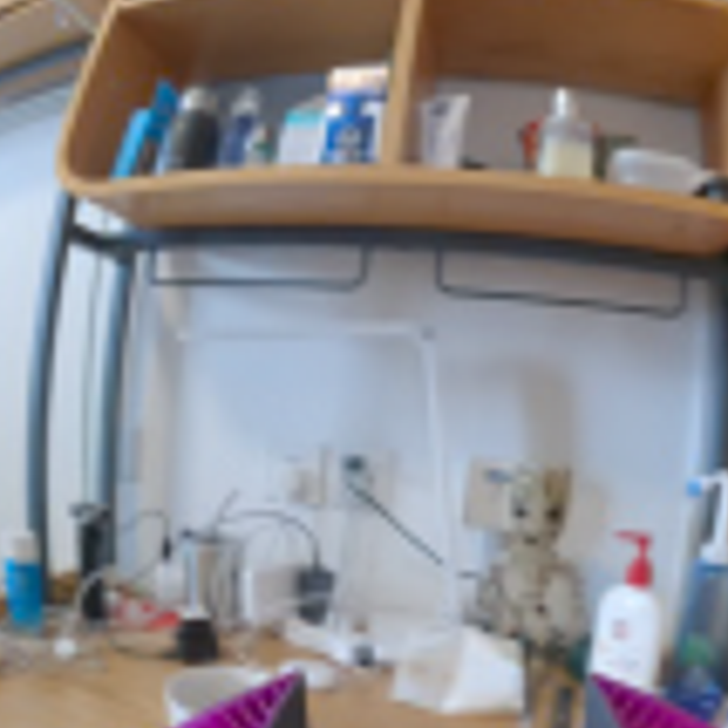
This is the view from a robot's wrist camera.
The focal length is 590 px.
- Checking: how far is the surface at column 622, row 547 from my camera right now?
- ~70.3 centimeters
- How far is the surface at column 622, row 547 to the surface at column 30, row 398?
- ~78.9 centimeters
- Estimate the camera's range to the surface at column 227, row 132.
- ~63.2 centimeters
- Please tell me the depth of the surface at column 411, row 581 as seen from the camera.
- ~75.1 centimeters
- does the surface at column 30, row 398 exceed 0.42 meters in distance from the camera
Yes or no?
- yes
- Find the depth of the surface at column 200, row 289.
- ~85.4 centimeters
